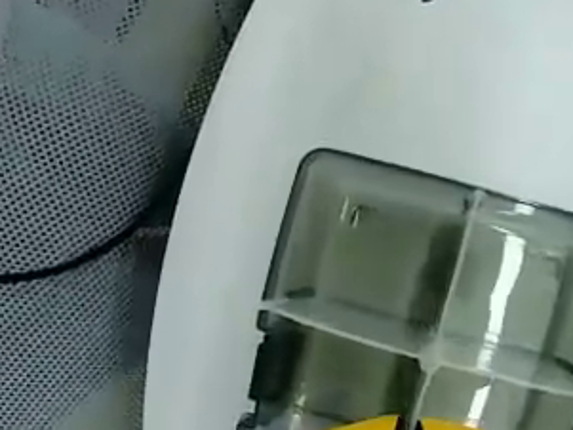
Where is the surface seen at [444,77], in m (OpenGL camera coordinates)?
(0.069, 0.065, -0.167)

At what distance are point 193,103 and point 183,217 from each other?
7.3cm

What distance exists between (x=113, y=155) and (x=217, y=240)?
0.270 ft

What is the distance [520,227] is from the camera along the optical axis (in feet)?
0.475

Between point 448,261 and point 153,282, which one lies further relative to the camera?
point 153,282

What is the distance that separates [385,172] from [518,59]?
99 mm

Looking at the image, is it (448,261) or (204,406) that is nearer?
(448,261)

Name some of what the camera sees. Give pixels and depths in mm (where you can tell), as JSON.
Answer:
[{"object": "clear divider", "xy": [450, 295]}, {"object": "guide fixture", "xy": [362, 263], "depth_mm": 168}]

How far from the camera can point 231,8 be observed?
8.76 inches

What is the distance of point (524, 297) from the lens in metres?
0.142

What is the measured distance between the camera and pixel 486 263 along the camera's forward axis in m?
0.149

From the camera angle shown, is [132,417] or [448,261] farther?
[132,417]

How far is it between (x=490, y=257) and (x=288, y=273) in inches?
3.30

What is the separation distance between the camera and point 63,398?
0.679ft

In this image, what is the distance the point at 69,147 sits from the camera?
0.638 feet

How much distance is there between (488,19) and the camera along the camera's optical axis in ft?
0.536

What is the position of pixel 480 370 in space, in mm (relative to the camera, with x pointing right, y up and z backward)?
(57, -47, -105)

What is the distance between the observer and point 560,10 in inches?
5.93
